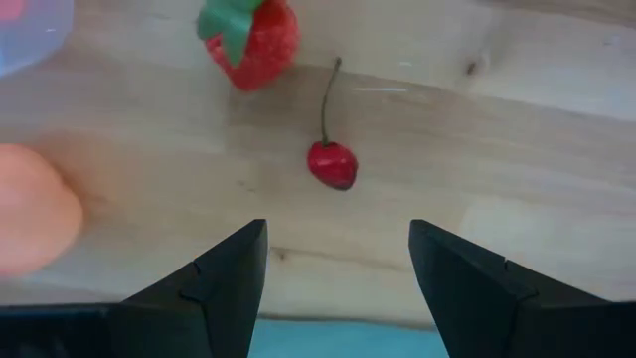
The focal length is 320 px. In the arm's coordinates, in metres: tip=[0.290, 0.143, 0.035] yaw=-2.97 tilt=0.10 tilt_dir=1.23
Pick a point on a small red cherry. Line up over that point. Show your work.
Small red cherry: at (332, 162)
Going straight down, the gripper lands at: (344, 185)
Gap right in the picture: about -0.006 m
Gap up in the picture: about 0.012 m
Picture right, in the arm's axes = (cos(yaw), sin(yaw)) = (cos(-2.97), sin(-2.97)) = (-0.985, -0.171)
Picture up, in the arm's axes = (-sin(yaw), cos(yaw)) = (0.171, -0.985)
Move = gap right * picture right + gap up * picture up = -0.006 * (-0.985, -0.171) + 0.012 * (0.171, -0.985) = (0.008, -0.011) m
New position = tip + move = (0.290, 0.143) + (0.008, -0.011) = (0.298, 0.132) m
Distance to move = sqrt(0.008^2 + (-0.011)^2) = 0.014 m
Lined up before moving (within 0.02 m)? 0.014 < 0.02, so yes
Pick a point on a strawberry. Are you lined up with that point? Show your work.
Strawberry: at (274, 35)
Going straight down, the gripper lands at: (344, 185)
Gap right in the picture: about -0.025 m
Gap up in the picture: about 0.061 m
Picture right, in the arm's axes = (cos(yaw), sin(yaw)) = (cos(-2.97), sin(-2.97)) = (-0.985, -0.171)
Picture up, in the arm's axes = (-sin(yaw), cos(yaw)) = (0.171, -0.985)
Move = gap right * picture right + gap up * picture up = -0.025 * (-0.985, -0.171) + 0.061 * (0.171, -0.985) = (0.035, -0.056) m
New position = tip + move = (0.290, 0.143) + (0.035, -0.056) = (0.325, 0.087) m
Distance to move = sqrt(0.035^2 + (-0.056)^2) = 0.066 m
Lined up (within 0.02 m)? 0.066 >= 0.02, so no
